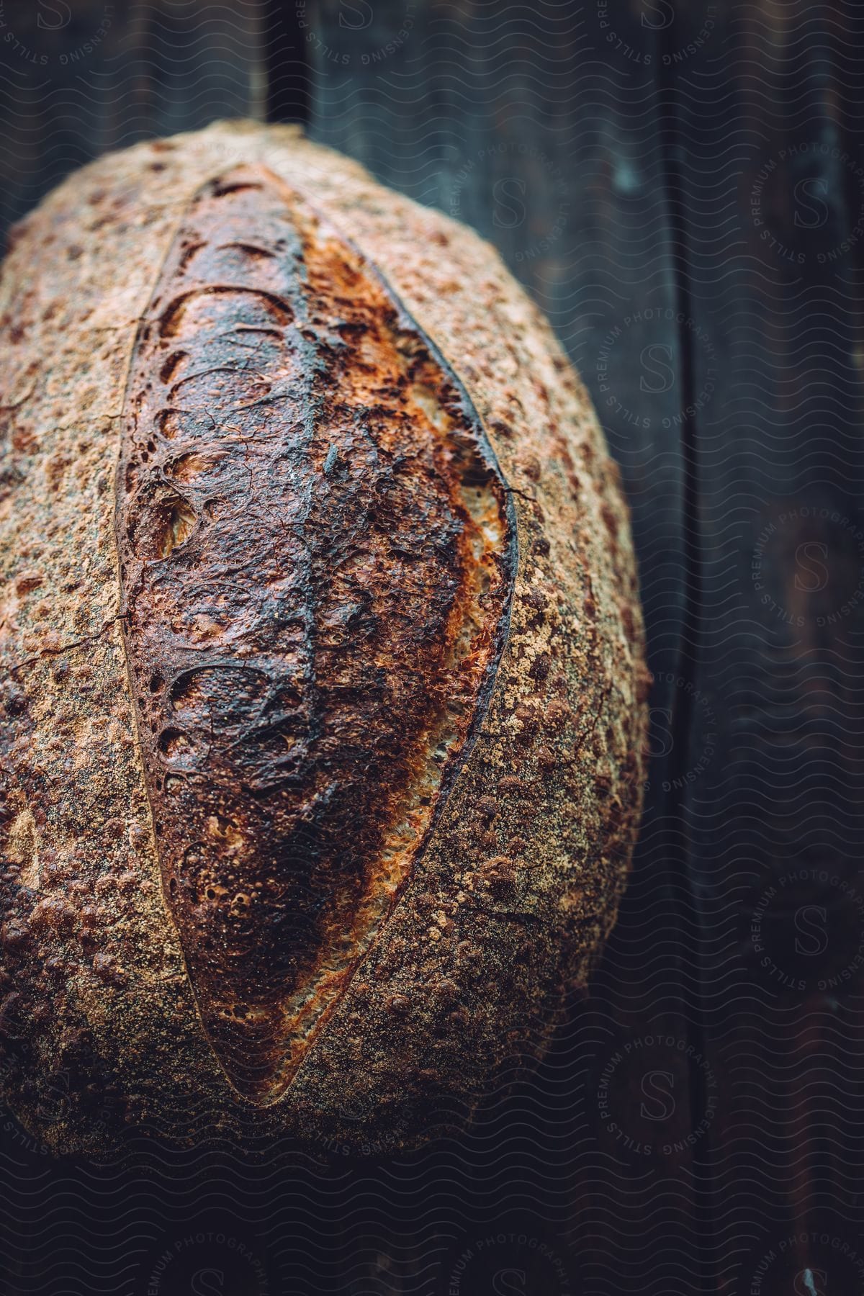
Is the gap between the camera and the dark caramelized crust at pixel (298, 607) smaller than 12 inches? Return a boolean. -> true
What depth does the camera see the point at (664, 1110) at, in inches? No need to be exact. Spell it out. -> eleven inches
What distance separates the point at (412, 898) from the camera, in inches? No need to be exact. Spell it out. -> eight inches
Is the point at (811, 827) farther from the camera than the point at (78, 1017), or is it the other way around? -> the point at (811, 827)
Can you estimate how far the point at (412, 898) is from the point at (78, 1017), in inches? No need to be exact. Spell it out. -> three inches
